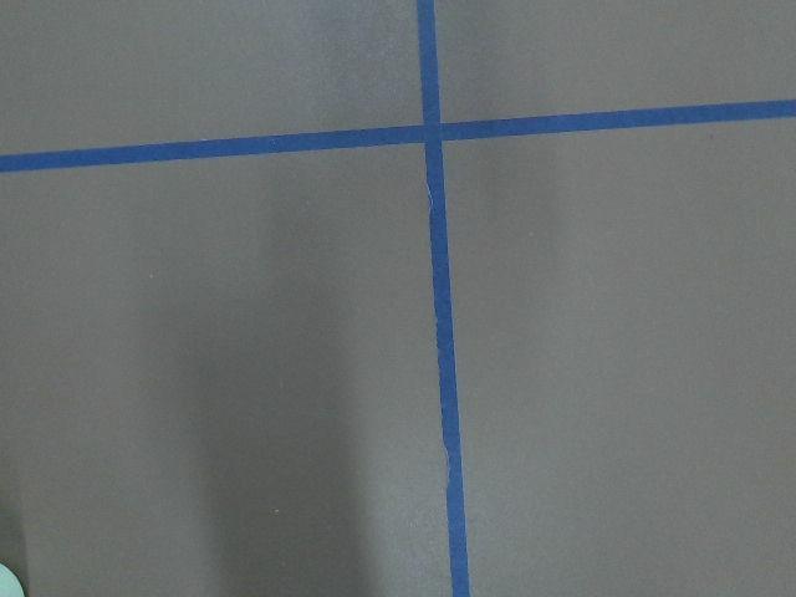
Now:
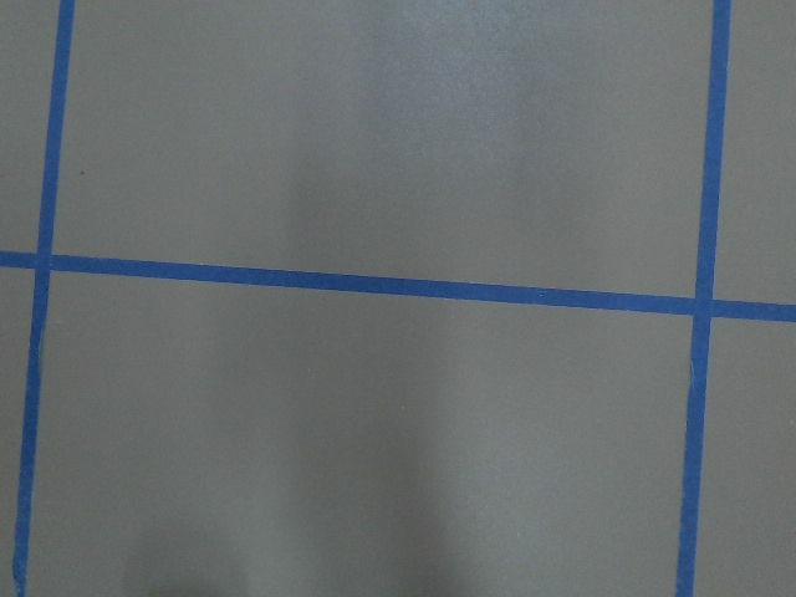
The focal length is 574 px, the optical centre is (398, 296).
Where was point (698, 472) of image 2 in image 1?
[450, 295]
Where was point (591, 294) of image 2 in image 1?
[323, 135]
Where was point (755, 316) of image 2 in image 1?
[484, 135]
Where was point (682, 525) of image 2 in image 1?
[441, 350]
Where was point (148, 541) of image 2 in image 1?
out of view
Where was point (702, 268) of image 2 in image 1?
[426, 94]
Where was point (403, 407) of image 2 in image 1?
[153, 275]
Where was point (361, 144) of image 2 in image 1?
[75, 16]
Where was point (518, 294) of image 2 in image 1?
[251, 145]
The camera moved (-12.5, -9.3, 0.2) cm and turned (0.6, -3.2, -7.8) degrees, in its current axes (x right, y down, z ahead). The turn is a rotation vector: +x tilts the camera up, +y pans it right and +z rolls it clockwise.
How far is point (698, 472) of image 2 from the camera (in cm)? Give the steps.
In image 1: (450, 295)
Lens distortion: small
Corrected for the turn = (450, 295) rotated by (-0.6, 3.2, 7.8) degrees = (482, 310)
Disparity in x = 482 - 698 = -216 px
Pixels from centre = 482 - 398 = 84 px
Depth = (focal length * move right - pixels from centre * move ahead) / disparity = (574 * (-12.5) - 84 * 0.2) / (-216) = (-7175 - 16.8) / (-216) = -7191.8 / (-216) = 33.3 cm
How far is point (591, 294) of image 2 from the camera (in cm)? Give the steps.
In image 1: (323, 135)
Lens distortion: small
Corrected for the turn = (323, 135) rotated by (-0.6, 3.2, 7.8) degrees = (377, 136)
Disparity in x = 377 - 591 = -214 px
Pixels from centre = 377 - 398 = -21 px
Depth = (focal length * move right - pixels from centre * move ahead) / disparity = (574 * (-12.5) - (-21) * 0.2) / (-214) = (-7175 - (-4.2)) / (-214) = -7170.8 / (-214) = 33.5 cm
